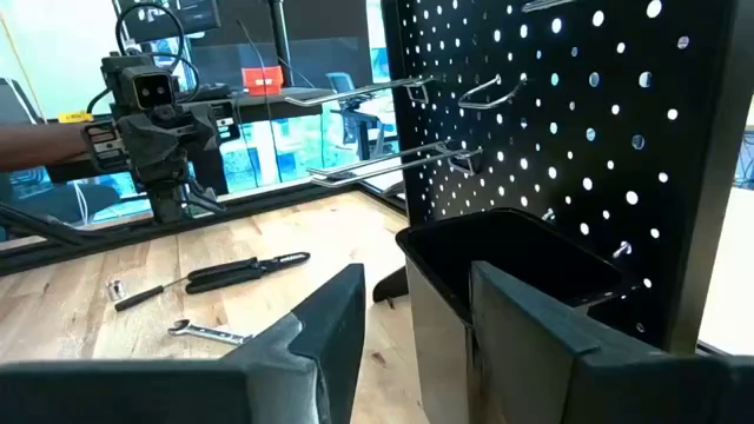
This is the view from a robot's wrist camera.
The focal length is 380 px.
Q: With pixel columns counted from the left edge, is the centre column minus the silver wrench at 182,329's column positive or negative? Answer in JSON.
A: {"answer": "positive"}
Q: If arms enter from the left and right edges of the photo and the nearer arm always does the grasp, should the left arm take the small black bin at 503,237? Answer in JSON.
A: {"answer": "no"}
